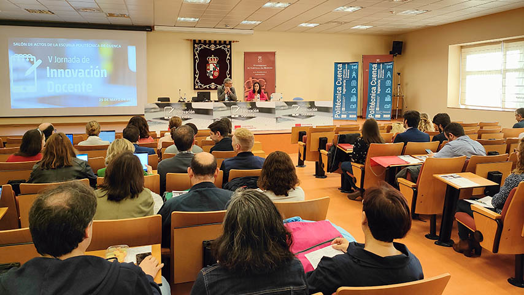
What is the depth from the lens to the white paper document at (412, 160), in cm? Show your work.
Edges: (399, 155), (420, 163)
Actual size across the line of sight ≈ 26.1 cm
Size in pixels = sqrt((420 - 399)^2 + (163 - 155)^2) = 22 px
Focal length ≈ 390 px
Distance = focal length * actual size / size in pixels = 390 * 26.1 / 22 = 462.7 cm
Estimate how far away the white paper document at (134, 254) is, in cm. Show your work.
Edges: (125, 256), (151, 253)
Actual size across the line of sight ≈ 13.1 cm
Size in pixels = sqrt((151 - 125)^2 + (256 - 253)^2) = 26 px
Distance = focal length * actual size / size in pixels = 390 * 13.1 / 26 = 196.5 cm
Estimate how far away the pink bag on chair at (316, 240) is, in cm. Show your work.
Edges: (291, 235), (342, 235)
Actual size across the line of sight ≈ 26.6 cm
Size in pixels = 342 - 291 = 51 px
Distance = focal length * actual size / size in pixels = 390 * 26.6 / 51 = 203.4 cm
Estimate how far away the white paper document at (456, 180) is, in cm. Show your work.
Edges: (439, 175), (478, 185)
Actual size across the line of sight ≈ 36.7 cm
Size in pixels = sqrt((478 - 439)^2 + (185 - 175)^2) = 40 px
Distance = focal length * actual size / size in pixels = 390 * 36.7 / 40 = 357.8 cm
